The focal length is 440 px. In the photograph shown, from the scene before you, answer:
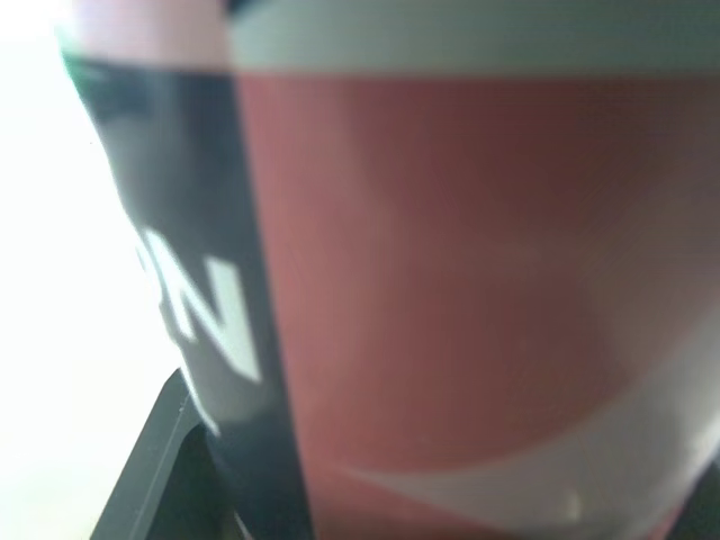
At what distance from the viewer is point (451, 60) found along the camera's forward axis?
0.104ft

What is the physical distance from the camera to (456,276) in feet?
0.12

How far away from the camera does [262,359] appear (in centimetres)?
4.4

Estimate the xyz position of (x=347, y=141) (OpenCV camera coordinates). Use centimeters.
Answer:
(-0.1, -1.0, 3.4)

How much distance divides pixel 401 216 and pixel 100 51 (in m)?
0.03

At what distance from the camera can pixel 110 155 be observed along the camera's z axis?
0.05 metres

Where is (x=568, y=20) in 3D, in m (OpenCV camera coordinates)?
(0.015, -0.018, 0.031)

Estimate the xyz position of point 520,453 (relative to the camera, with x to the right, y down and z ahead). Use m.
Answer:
(0.016, 0.018, 0.044)

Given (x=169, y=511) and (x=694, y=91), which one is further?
(x=169, y=511)

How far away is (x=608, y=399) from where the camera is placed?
4.2cm

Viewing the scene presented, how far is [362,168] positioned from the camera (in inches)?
1.34

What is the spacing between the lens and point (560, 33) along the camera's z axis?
3.1 centimetres

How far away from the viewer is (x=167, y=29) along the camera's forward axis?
1.43 inches

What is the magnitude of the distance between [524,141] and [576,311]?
0.60 inches

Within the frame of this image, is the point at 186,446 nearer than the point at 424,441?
No

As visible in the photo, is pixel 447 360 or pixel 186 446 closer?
pixel 447 360

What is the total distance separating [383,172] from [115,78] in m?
0.03

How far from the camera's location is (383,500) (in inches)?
1.82

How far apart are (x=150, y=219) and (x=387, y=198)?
0.03 meters
